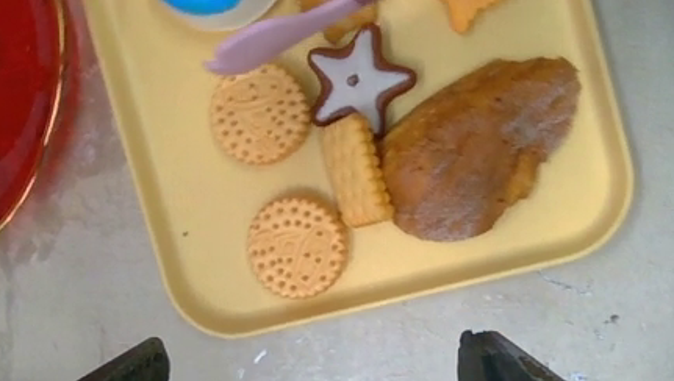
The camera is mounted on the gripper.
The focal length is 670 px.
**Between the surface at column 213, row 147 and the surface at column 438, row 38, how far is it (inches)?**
4.7 in

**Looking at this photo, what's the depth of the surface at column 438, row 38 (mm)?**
301 mm

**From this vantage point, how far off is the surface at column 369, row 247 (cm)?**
31.5 cm

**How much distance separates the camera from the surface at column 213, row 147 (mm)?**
331 mm

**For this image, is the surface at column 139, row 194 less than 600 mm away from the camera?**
yes

